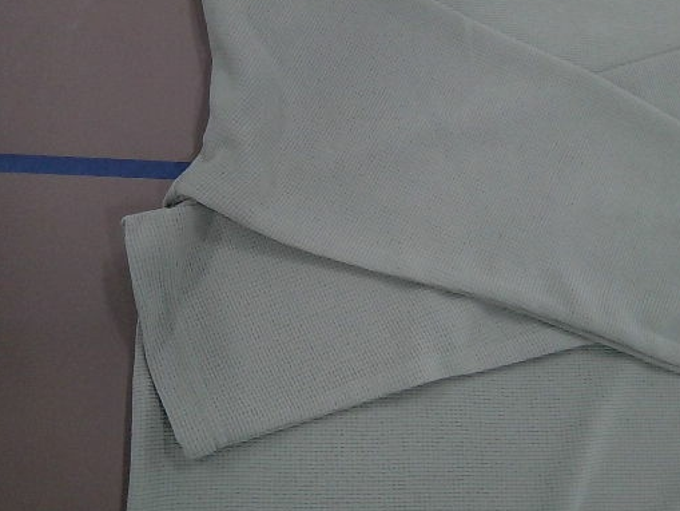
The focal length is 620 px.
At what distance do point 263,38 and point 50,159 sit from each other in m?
0.133

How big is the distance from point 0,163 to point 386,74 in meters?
0.211

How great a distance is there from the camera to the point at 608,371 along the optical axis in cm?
33.2

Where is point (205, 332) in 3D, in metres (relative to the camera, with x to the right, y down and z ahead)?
(-0.066, 0.038, 0.305)

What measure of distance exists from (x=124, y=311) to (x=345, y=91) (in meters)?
0.168

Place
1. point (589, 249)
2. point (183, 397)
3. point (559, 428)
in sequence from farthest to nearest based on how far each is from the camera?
point (589, 249), point (559, 428), point (183, 397)

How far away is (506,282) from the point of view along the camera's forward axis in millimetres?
333

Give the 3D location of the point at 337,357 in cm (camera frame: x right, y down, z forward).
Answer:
(-0.1, 5.1, 31.0)

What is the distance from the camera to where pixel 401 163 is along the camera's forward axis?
345 mm

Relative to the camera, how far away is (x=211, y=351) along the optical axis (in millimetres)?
302

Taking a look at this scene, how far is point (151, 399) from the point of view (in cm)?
29.4

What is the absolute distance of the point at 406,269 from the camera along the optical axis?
329 millimetres

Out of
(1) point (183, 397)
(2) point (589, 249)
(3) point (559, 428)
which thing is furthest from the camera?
(2) point (589, 249)

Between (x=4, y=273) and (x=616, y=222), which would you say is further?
(x=616, y=222)

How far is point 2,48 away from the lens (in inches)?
13.05

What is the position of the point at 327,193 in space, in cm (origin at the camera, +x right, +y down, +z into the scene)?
(-0.6, -3.3, 33.6)

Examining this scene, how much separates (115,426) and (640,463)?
266 mm

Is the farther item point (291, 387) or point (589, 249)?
point (589, 249)

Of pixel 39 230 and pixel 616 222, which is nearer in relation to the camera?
pixel 39 230

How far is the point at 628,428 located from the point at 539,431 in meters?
0.050

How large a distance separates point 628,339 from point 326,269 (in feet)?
0.549

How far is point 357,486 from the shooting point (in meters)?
0.299

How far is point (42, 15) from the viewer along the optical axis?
1.114ft
